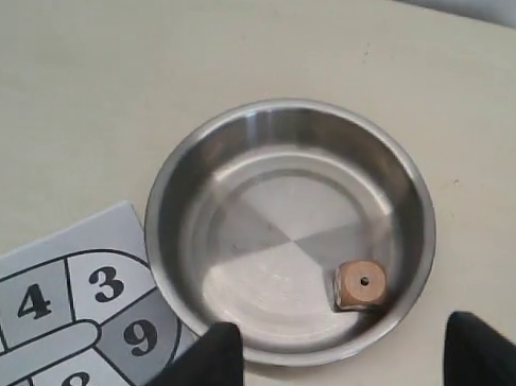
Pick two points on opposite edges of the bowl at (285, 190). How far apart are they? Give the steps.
Real size ≈ 17.9 cm
Edge pixels: (163, 166), (418, 296)
Size in the image = √((418 - 163)² + (296 - 166)²) = 286 px
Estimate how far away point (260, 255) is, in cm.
36.1
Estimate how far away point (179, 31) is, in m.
0.432
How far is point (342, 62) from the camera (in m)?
0.434
